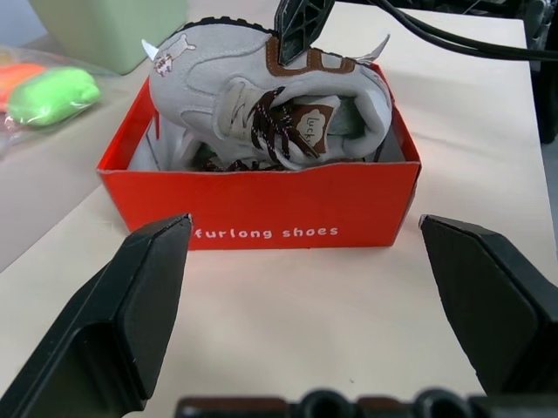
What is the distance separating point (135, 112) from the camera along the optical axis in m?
0.235

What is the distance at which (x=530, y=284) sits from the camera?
0.208ft

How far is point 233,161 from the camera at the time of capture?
230mm

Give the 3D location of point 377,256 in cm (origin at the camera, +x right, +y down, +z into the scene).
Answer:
(6.7, 3.2, 23.9)

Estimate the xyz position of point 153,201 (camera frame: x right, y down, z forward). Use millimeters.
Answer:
(-75, -5, 203)

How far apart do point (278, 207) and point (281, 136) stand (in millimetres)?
43

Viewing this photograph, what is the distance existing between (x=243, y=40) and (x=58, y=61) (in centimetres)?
37.1

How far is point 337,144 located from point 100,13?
35.0cm

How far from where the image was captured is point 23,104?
336mm

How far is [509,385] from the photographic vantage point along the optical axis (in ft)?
0.215

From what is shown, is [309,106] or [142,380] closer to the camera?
[142,380]

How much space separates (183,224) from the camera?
9.7cm

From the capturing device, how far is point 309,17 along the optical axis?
20.0 cm

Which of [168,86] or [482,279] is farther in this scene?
[168,86]

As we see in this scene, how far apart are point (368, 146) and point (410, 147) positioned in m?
0.025

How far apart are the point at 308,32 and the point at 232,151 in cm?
8.4

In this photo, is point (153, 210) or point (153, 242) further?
point (153, 210)

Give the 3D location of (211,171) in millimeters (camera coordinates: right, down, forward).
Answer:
(-50, -29, 256)

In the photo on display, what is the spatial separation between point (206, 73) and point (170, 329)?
15.9 centimetres

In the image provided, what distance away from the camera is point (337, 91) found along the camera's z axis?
19.4 centimetres

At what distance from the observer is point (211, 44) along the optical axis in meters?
0.198
